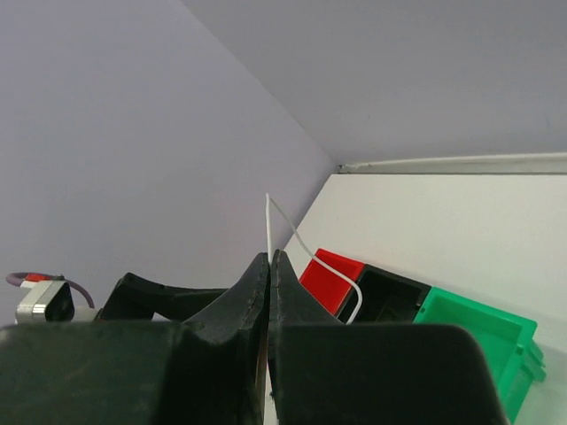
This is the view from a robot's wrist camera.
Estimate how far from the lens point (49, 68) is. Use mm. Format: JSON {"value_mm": 583}
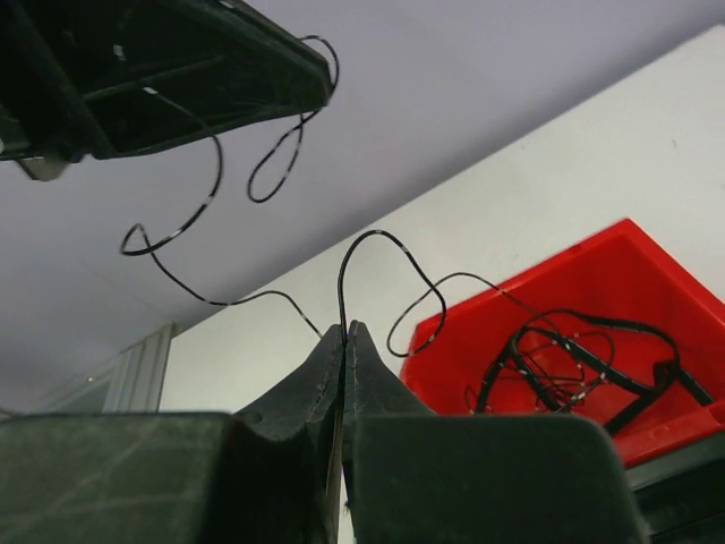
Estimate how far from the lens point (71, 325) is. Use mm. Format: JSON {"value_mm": 562}
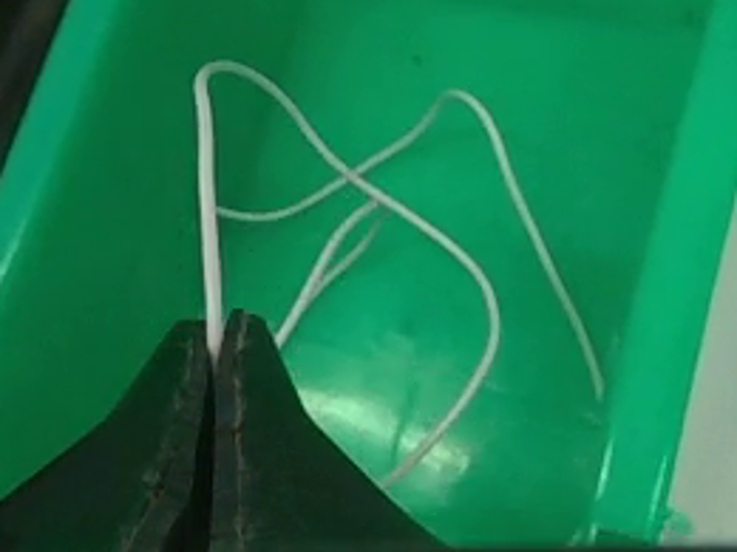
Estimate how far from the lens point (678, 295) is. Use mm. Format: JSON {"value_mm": 163}
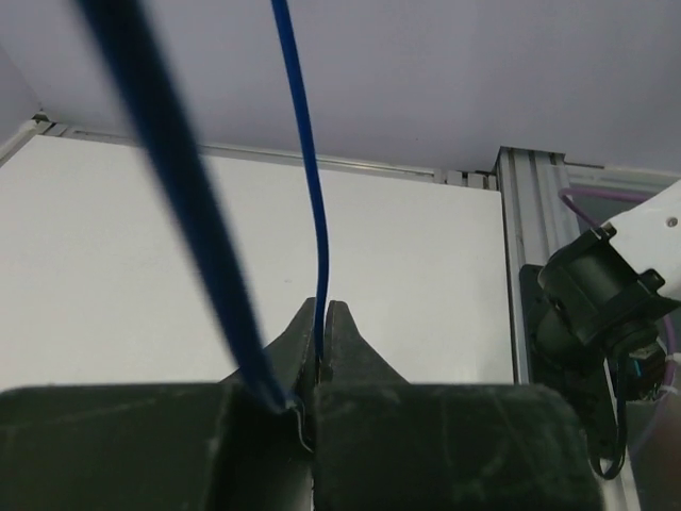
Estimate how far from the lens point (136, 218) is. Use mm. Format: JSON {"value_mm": 519}
